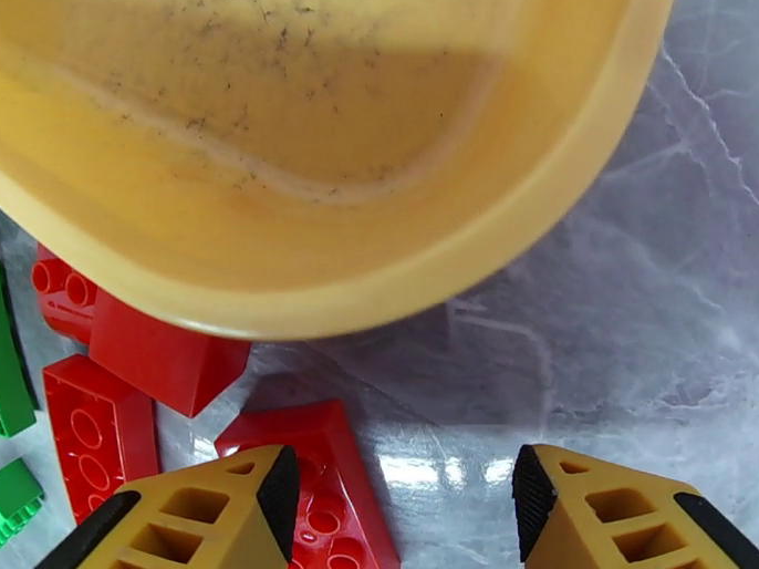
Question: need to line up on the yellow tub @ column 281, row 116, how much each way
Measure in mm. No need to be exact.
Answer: 32 mm left and 60 mm up

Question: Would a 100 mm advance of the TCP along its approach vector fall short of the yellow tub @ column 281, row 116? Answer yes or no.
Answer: no

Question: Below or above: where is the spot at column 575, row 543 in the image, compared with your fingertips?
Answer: below

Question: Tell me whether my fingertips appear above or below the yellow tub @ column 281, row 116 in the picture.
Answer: below

